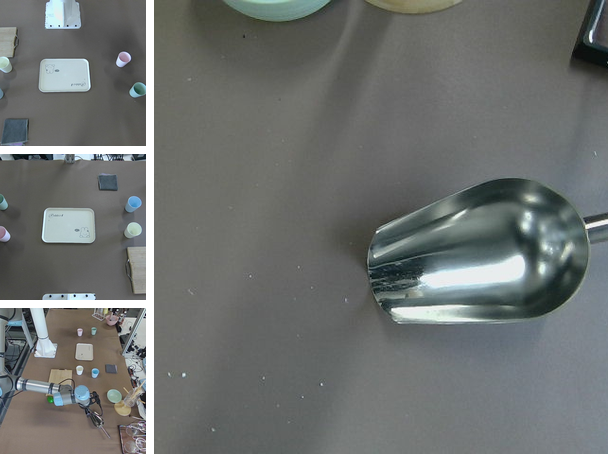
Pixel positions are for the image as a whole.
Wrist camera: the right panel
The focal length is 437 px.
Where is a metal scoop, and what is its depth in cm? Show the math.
Position in the image: (481, 250)
Endpoints: (508, 178), (510, 320)
Apparent size = √((510 - 508)² + (320 - 178)²) = 142 px
Actual size ≈ 9.7 cm
Depth = focal length · actual size / apparent size = 437 · 9.7 / 142 = 29.9 cm
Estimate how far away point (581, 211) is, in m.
0.34
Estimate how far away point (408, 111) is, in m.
0.35
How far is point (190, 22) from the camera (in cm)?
37.3
